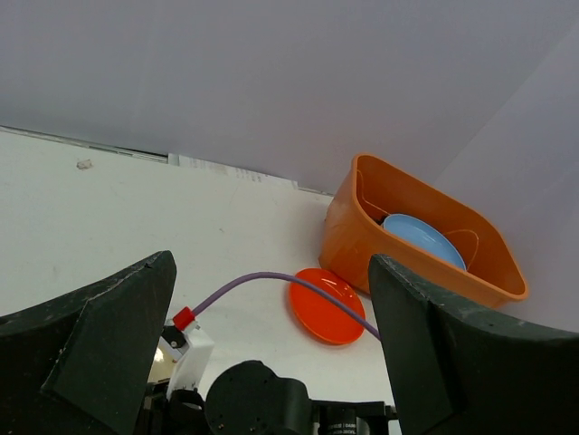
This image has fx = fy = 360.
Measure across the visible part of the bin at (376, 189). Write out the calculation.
Physical size ≈ 36.4 cm
Edges: (331, 203), (514, 301)
Size in pixels = √((514 - 331)² + (301 - 203)²) = 208 px
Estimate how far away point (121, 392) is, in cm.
10.4
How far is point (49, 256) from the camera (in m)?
0.477
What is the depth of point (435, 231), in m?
0.808
